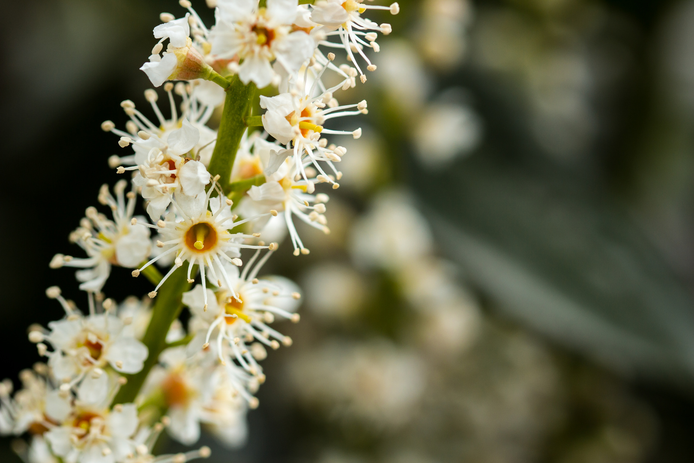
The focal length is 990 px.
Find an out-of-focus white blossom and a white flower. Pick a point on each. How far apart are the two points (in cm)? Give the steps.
Out-of-focus white blossom: at (107, 240), depth: about 10.5 cm
White flower: at (242, 315), depth: about 10.2 cm
Offset in the image plane: about 1.7 cm
Depth offset = 10.5 - 10.2 = 0.3 cm
Distance = sqrt(offset in the image plane^2 + depth offset^2) = sqrt(1.7^2 + 0.3^2) = 1.7 cm
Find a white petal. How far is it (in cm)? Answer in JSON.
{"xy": [127, 355], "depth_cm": 9.9}
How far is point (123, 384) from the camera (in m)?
0.104
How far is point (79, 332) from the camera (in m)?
0.102
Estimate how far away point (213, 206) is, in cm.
9.6
